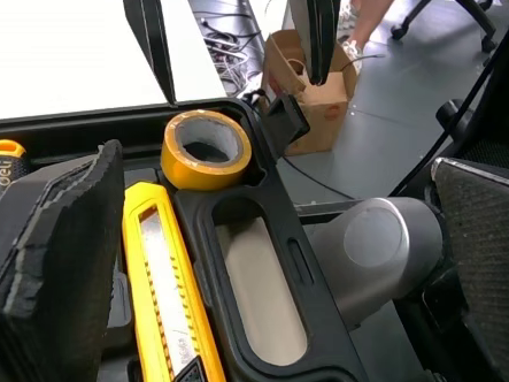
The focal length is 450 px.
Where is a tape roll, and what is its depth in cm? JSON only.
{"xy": [207, 147], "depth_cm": 25.9}
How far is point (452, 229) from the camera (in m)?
0.095
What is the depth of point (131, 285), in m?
0.207
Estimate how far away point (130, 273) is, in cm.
21.0
